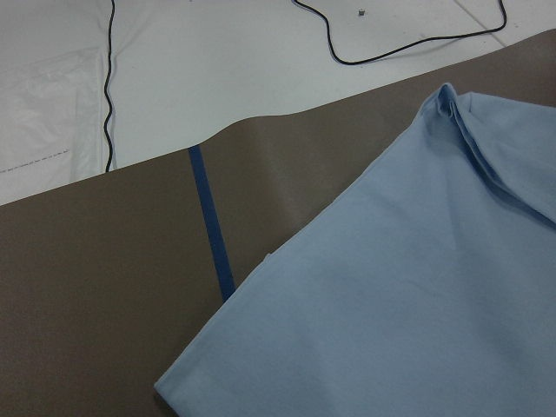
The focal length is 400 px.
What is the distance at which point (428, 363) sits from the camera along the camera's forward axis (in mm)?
230

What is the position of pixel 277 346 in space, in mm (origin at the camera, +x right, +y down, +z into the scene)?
(-1, 83, 247)

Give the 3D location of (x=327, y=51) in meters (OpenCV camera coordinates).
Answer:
(0.068, -0.224, 0.569)

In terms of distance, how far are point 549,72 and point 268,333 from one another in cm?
31.9

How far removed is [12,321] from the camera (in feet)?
0.922

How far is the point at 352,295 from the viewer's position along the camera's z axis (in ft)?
0.847

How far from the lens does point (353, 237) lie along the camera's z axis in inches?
11.06

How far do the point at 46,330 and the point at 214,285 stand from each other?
0.118m

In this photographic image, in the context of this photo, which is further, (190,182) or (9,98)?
(9,98)

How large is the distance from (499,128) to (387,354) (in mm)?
202

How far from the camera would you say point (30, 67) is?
0.642m

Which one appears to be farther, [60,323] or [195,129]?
[195,129]

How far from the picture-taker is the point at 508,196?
0.283m

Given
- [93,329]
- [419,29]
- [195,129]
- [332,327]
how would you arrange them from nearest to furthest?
[332,327], [93,329], [195,129], [419,29]

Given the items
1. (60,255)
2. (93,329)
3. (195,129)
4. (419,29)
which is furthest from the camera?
(419,29)

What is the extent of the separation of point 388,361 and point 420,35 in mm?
487

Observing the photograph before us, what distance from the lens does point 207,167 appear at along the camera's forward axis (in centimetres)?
33.4

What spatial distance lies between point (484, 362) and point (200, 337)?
0.551 feet

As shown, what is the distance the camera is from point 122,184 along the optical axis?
33.7 centimetres

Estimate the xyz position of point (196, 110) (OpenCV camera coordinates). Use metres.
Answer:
(-0.108, -0.133, 0.535)

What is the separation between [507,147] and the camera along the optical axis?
1.004ft

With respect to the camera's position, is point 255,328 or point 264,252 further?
point 264,252

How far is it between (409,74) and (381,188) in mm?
290
